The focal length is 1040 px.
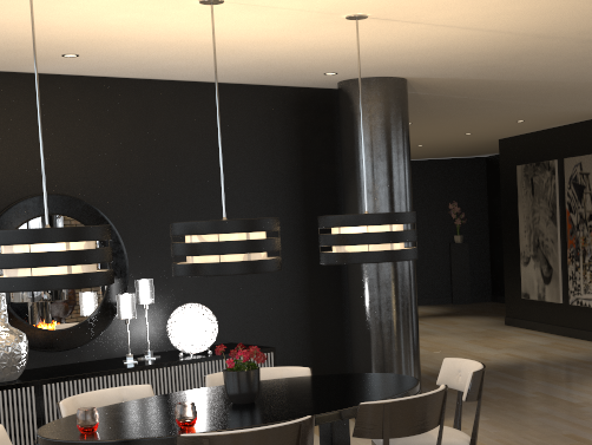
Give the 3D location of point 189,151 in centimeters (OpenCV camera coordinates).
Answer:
(-78, -52, 783)

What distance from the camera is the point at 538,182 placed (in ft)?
45.6

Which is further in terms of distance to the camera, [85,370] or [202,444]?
[85,370]

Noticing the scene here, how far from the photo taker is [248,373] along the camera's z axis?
509cm

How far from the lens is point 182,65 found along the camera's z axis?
23.4ft

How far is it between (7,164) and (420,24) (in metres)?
2.91

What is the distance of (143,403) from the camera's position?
17.5ft

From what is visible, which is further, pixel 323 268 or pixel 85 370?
pixel 323 268

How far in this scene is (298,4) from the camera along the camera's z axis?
5.31 meters

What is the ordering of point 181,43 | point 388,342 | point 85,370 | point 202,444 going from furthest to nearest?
point 388,342 > point 85,370 > point 181,43 > point 202,444

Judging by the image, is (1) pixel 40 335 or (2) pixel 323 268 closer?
(1) pixel 40 335

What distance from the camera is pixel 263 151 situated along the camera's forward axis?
8.21 m

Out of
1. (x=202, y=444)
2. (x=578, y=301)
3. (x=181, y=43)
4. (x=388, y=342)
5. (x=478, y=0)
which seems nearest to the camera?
(x=202, y=444)

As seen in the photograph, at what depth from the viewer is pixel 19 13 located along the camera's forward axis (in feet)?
17.4

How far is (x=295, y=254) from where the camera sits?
8348mm

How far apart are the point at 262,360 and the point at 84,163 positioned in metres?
2.78

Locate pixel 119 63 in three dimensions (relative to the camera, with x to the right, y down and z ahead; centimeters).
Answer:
(-113, -102, 692)

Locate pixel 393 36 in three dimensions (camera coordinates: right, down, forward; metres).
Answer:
(0.59, -1.11, 6.32)

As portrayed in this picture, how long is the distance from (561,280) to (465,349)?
5.94 ft

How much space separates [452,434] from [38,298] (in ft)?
9.92

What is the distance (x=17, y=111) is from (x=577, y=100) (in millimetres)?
5755

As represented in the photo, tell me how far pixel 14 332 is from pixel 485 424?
366cm

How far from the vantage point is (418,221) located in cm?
1952
